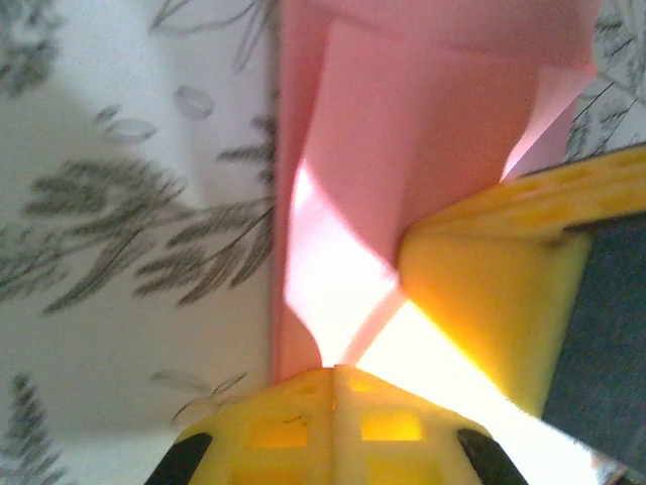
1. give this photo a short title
yellow gripper over something pink
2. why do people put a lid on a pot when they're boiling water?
a lid traps the heat so the water boils faster.
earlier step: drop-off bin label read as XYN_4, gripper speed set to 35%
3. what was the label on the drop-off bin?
the drop-off bin's label was XYN_4.
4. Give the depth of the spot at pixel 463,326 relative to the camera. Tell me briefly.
Roughly 8 cm.
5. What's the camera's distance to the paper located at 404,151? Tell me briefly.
Roughly 8 cm.
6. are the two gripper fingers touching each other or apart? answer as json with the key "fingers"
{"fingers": "apart"}
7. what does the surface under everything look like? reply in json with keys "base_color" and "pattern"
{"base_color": "white", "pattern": "dark leafy sprigs"}
